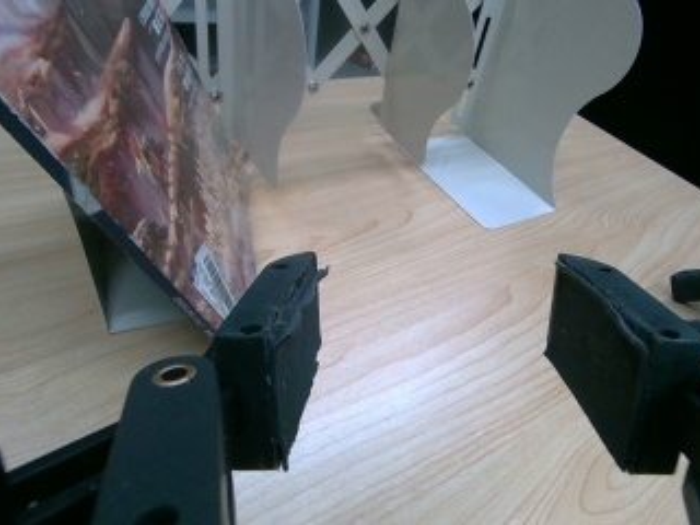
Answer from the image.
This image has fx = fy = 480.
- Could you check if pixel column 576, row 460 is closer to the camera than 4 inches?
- no
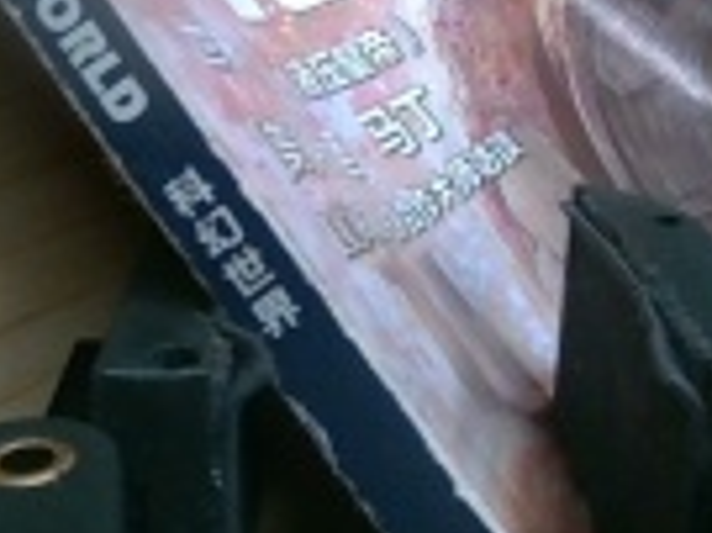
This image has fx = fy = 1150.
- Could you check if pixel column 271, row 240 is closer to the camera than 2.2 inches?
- no
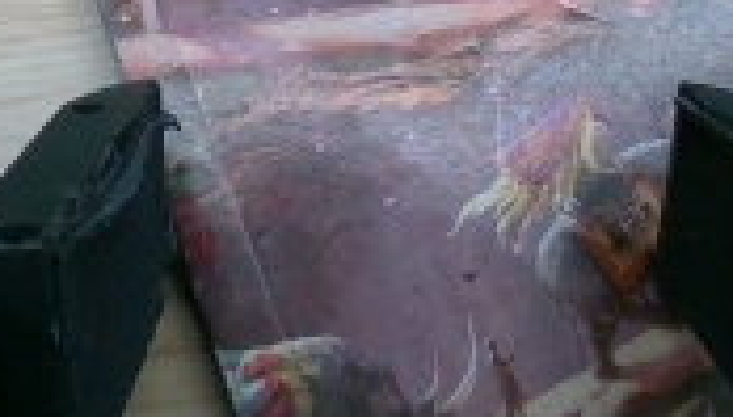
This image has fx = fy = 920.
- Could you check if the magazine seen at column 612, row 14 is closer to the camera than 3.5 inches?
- no
